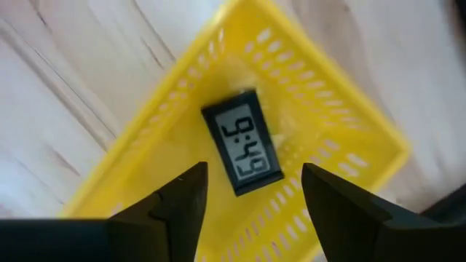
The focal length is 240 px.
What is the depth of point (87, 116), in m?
0.15
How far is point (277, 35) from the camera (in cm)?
10.4
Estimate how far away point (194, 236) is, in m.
0.08
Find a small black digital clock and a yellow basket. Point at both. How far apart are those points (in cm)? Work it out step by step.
Small black digital clock: at (234, 117), depth ≈ 14.4 cm
Yellow basket: at (251, 51), depth ≈ 13.9 cm
Difference in the image plane ≈ 4.0 cm
Depth difference = 14.4 − 13.9 = 0.5 cm
Distance = √(difference in the image plane² + depth difference²) = √(4.0² + 0.5²) = 4.0 cm
